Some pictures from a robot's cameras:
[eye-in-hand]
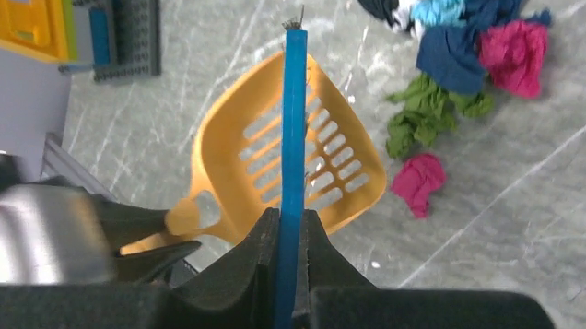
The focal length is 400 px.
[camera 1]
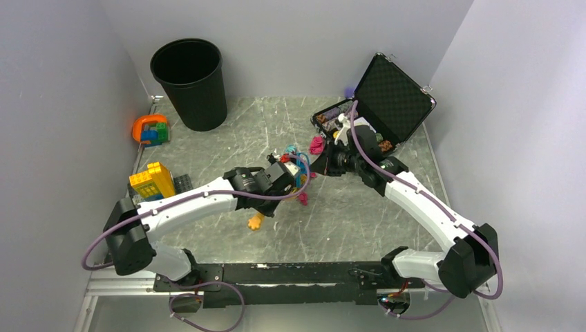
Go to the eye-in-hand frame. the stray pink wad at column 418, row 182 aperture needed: 2.9 centimeters
